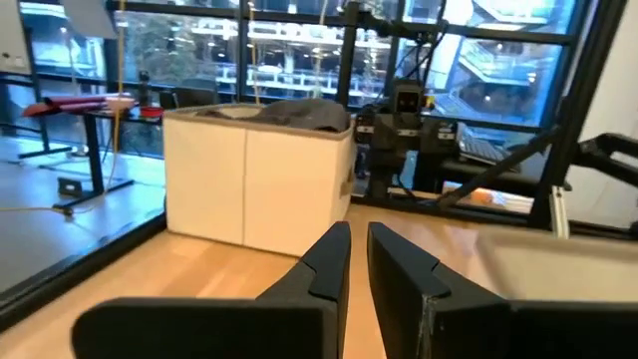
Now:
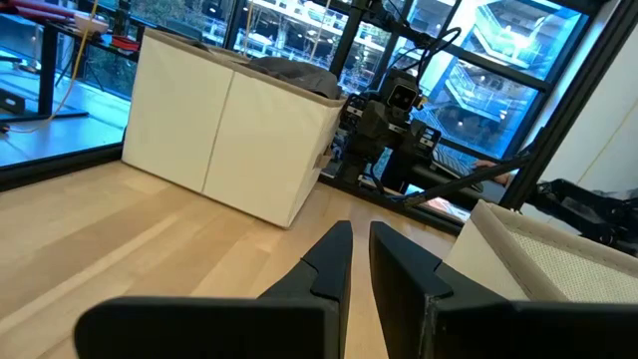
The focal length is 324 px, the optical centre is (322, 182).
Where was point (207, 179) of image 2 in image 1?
[246, 230]
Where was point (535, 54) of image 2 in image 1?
[551, 7]
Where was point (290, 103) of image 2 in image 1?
[302, 146]
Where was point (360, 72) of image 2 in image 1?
[372, 74]
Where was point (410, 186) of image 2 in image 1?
[445, 184]
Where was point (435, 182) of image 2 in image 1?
[469, 174]
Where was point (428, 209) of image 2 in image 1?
[466, 206]
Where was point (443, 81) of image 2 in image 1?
[458, 60]
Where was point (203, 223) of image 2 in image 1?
[249, 274]
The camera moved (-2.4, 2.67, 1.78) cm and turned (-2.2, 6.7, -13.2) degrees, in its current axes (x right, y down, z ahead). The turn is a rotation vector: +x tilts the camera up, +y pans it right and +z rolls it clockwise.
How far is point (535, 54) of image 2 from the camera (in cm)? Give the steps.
Same point in image 1: (551, 7)
Lens distortion: small
Without the rotation = (551, 7) rotated by (2.2, -6.7, 13.2) degrees = (534, 55)
Shift in x = 534 - 535 = -1 px, too small to triangulate
Depth by eye ~ 327.2 cm
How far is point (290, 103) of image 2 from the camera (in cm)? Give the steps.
Same point in image 1: (302, 146)
Lens distortion: small
Without the rotation = (302, 146) rotated by (2.2, -6.7, 13.2) degrees = (274, 125)
Shift in y = 125 - 103 = 22 px
Pixels from centre = 125 - 182 = -57 px
Depth = (focal length * move down - pixels from centre * move ahead) / shift = (324 * 2.67 - (-57) * 1.78) / 22 = (865.08 - (-101.46)) / 22 = 966.54 / 22 = 43.9 cm
